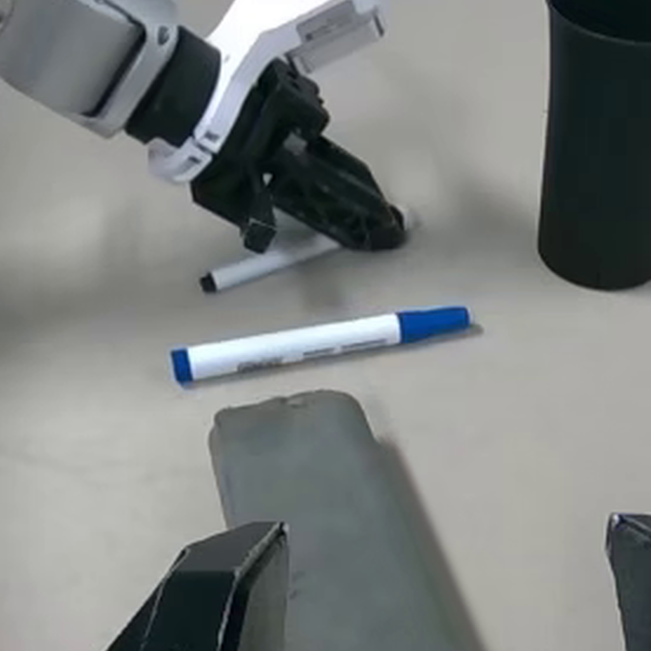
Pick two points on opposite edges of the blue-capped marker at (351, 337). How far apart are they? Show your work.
True size ≈ 12.3 cm
Edge pixels: (175, 367), (469, 318)
Size in pixels = √((469 - 175)² + (367 - 318)²) = 298 px
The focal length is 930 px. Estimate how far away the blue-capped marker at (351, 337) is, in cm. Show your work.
Depth = focal length · true size / size in pixels = 930 · 12.3 / 298 = 38.4 cm
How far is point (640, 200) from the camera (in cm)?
37.1
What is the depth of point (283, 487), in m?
0.303
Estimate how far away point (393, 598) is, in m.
0.274
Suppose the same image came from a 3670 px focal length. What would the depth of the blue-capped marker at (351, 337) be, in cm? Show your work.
Depth = focal length · true size / size in pixels = 3670 · 12.3 / 298 = 151.5 cm
